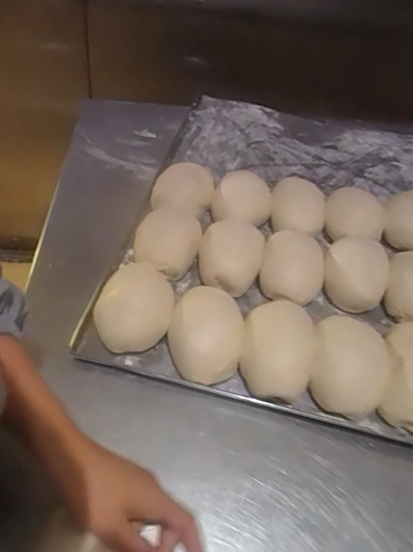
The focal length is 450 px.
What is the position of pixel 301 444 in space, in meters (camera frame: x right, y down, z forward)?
(0.102, 0.183, 0.495)

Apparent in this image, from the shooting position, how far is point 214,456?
47.1 cm

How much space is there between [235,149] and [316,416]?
22.33 inches

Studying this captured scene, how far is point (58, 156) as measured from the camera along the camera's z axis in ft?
4.78

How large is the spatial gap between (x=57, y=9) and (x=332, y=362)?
1278 mm

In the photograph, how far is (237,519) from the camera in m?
0.44

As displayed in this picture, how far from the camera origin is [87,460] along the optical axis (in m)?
0.35

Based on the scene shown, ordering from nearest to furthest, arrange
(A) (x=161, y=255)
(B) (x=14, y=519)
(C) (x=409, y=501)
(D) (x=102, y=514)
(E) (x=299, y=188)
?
(D) (x=102, y=514)
(B) (x=14, y=519)
(C) (x=409, y=501)
(A) (x=161, y=255)
(E) (x=299, y=188)

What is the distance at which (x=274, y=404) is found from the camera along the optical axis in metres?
0.51

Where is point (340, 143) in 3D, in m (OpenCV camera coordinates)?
(0.284, -0.280, 0.970)

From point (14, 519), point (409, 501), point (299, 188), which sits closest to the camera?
point (14, 519)

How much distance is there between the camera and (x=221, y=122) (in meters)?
0.96

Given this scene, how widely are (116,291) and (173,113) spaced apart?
56.3cm

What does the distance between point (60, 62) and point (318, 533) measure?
140.0cm

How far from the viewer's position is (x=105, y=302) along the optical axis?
54.0 cm

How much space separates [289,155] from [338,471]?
0.61 m

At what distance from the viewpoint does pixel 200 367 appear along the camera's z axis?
1.678 feet

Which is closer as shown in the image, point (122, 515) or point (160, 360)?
point (122, 515)

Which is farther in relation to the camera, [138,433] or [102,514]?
[138,433]

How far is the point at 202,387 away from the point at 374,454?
0.660ft

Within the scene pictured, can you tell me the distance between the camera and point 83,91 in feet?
4.59

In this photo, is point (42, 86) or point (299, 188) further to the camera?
point (42, 86)

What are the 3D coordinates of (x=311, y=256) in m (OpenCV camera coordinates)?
(0.147, -0.027, 0.638)
